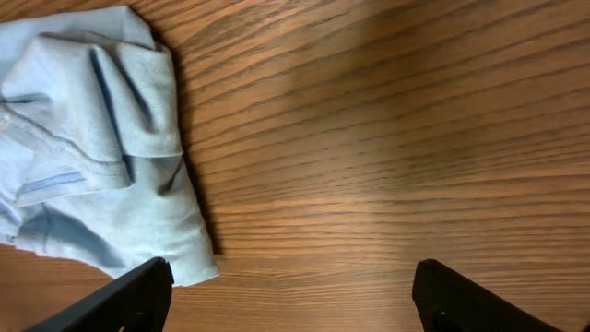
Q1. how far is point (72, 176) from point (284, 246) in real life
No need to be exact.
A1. 15 centimetres

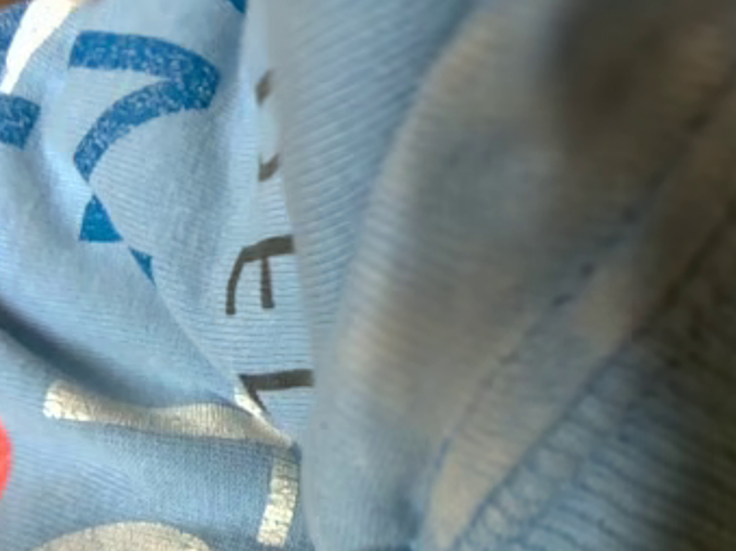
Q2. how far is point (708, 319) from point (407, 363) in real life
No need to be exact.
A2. 3 centimetres

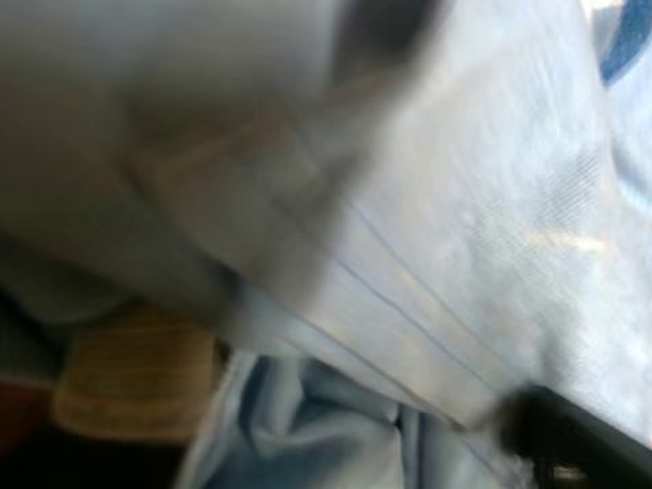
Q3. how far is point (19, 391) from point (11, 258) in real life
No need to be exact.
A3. 3 centimetres

